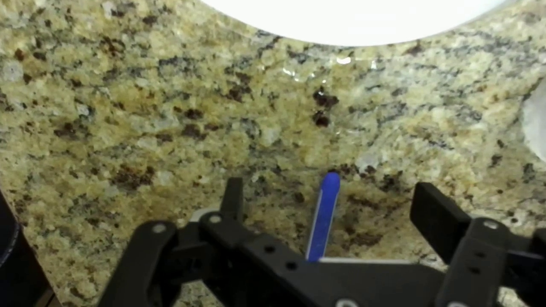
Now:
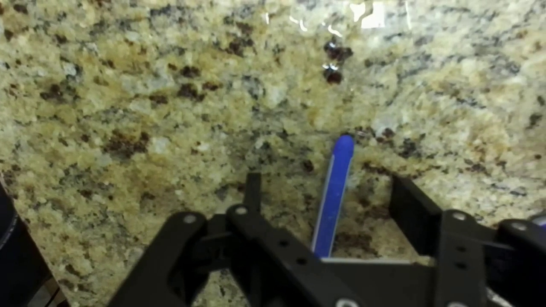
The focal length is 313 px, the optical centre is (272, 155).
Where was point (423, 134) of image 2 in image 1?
[400, 171]
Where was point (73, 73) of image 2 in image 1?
[86, 113]
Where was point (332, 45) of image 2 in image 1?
[320, 93]
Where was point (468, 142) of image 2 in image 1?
[439, 178]
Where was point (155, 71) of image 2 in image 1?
[161, 113]
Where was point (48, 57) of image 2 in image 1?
[63, 99]
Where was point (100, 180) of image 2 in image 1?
[107, 209]
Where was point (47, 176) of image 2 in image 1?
[57, 205]
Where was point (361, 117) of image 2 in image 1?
[346, 156]
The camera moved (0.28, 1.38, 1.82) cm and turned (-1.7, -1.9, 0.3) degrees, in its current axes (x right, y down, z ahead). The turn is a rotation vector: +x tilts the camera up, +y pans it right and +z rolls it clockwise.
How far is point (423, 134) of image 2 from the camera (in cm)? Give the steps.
Match in image 1: (400, 171)
Lens distortion: small
Without the rotation = (400, 171) rotated by (1.7, 1.9, -0.3) degrees = (412, 161)
Parallax in y = 161 − 134 = 27 px
Pixels from centre = 161 − 155 = 6 px
Depth = (focal length × move down − pixels from centre × move ahead) / parallax = (313 × 1.38 − 6 × 1.82) / 27 = (431.94 − 10.92) / 27 = 421.02 / 27 = 15.6 cm
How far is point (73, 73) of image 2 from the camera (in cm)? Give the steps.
Match in image 1: (86, 113)
Lens distortion: small
Without the rotation = (86, 113) rotated by (1.7, 1.9, -0.3) degrees = (99, 105)
Parallax in y = 105 − 73 = 32 px
Pixels from centre = 105 − 155 = -50 px
Depth = (focal length × move down − pixels from centre × move ahead) / parallax = (313 × 1.38 − (-50) × 1.82) / 32 = (431.94 − (-91)) / 32 = 522.94 / 32 = 16.3 cm
